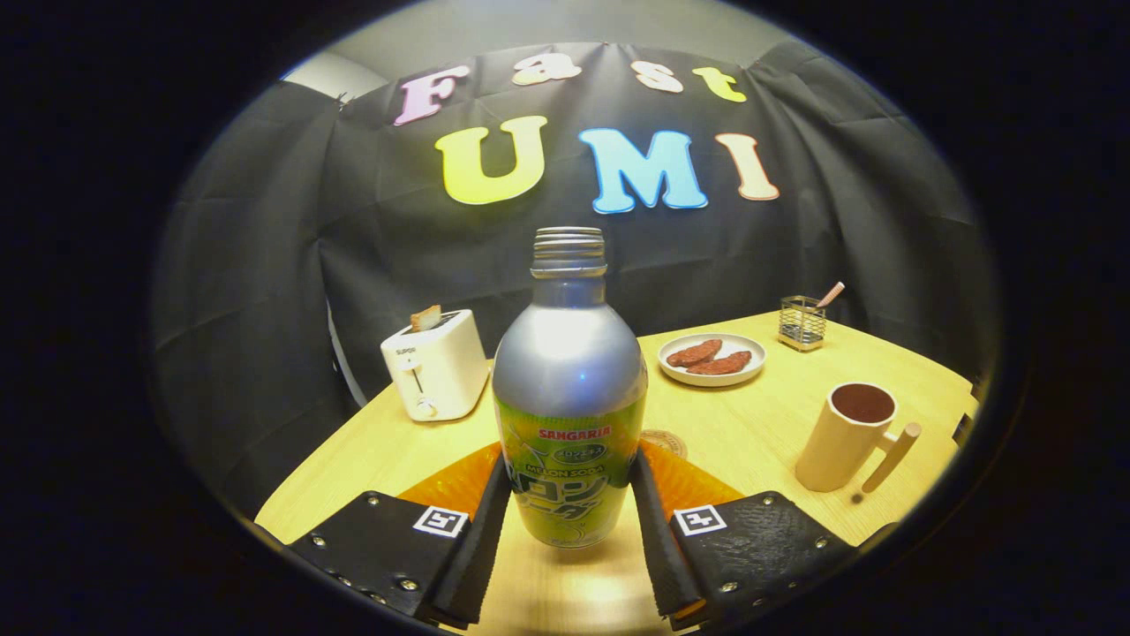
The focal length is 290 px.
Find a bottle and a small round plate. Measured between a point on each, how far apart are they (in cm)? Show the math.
Bottle: at (570, 369), depth ≈ 9.0 cm
Small round plate: at (735, 343), depth ≈ 52.7 cm
Difference in the image plane ≈ 33.5 cm
Depth difference = 52.7 - 9.0 = 43.7 cm
Straight-line distance = √(difference in the image plane² + depth difference²) = √(33.5² + 43.7²) = 55.1 cm
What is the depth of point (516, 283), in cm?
70.7
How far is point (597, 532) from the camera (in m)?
0.119
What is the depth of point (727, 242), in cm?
74.3
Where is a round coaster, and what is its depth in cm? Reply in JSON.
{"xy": [657, 435], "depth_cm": 31.7}
